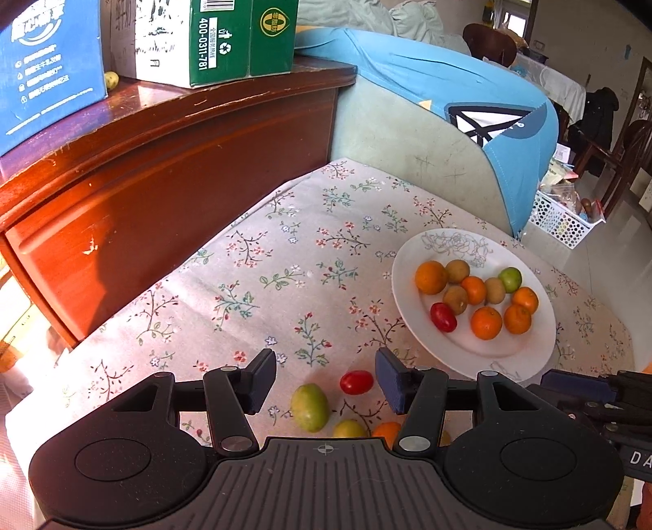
Depth estimate for the wooden cabinet at (162, 183), please. -> 237 millimeters.
The blue cover at (448, 94): less than 200 millimeters from camera? Answer yes or no. -> No.
Measure how much further back the white plate at (489, 347) is relative to the red tomato at (356, 382). -> 38 millimeters.
Tell me if the green fruit at (309, 407) is beyond 300 millimeters from the camera. Answer yes or no. -> No.
Is the yellowish fruit at (349, 427) more remote from the camera than the white basket at (562, 220)? Answer yes or no. -> No.
What depth does the camera see the surface at (451, 314) at? -> 265 millimeters.
Estimate the distance between the camera and the surface at (563, 120). -> 1569 millimeters.
Please tell me whether the surface at (302, 123) or the surface at (340, 122) is farther from the camera. -> The surface at (340, 122).
